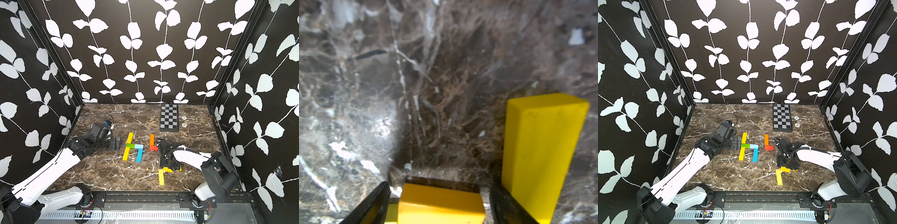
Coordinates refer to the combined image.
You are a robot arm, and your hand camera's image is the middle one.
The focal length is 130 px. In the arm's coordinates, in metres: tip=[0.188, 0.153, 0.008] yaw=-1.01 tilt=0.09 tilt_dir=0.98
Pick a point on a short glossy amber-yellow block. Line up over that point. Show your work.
Short glossy amber-yellow block: pixel (441, 205)
Spot straight below the gripper: (439, 186)
Error right in the picture ≈ 0.003 m
Error up in the picture ≈ -0.002 m
Picture right, in the arm's axes = (cos(yaw), sin(yaw)) = (cos(-1.01), sin(-1.01)) = (0.532, -0.847)
Picture up, in the arm's axes = (-sin(yaw), cos(yaw)) = (0.847, 0.532)
Move = error right × picture right + error up × picture up = 0.003 × (0.532, -0.847) + (-0.002) × (0.847, 0.532) = (0.000, -0.004) m
New position = tip + move = (0.188, 0.153) + (0.000, -0.004) = (0.188, 0.149) m
Length of the move = √(0.000² + (-0.004)²) = 0.004 m
Lined up before moving (within 0.02 m)? 0.004 < 0.02, so yes
